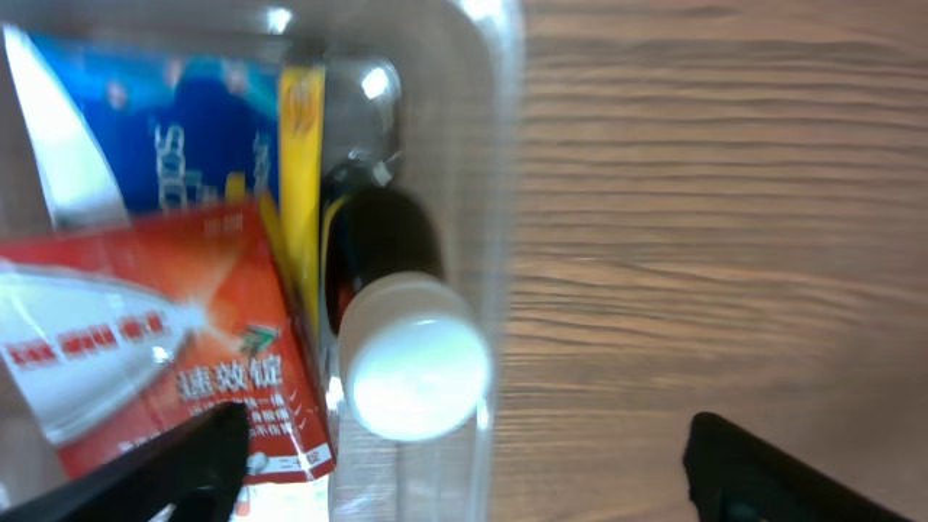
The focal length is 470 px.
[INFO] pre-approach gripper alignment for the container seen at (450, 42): Left by 0.2 inches, up by 2.7 inches
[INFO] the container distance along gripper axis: 5.2 inches
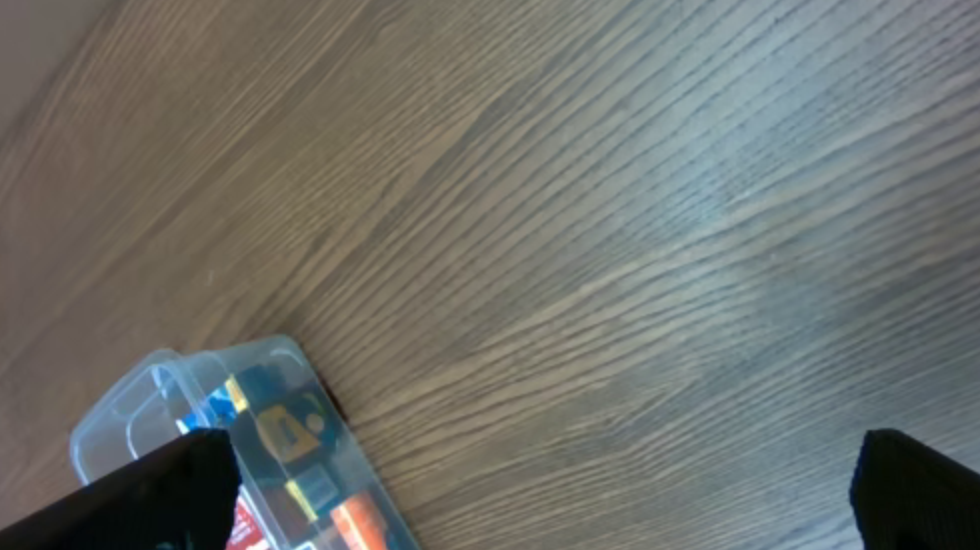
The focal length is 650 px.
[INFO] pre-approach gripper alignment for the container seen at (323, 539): Left by 5.1 inches, down by 10.3 inches
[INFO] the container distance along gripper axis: 8.1 inches
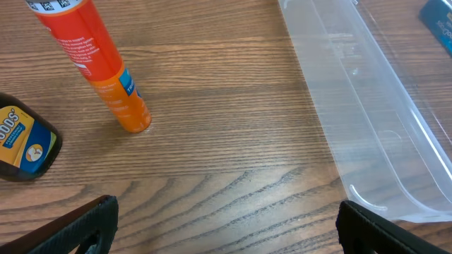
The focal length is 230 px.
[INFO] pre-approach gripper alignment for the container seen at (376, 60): Right by 6.8 inches, up by 1.1 inches
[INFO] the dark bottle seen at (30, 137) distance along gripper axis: 3.2 inches
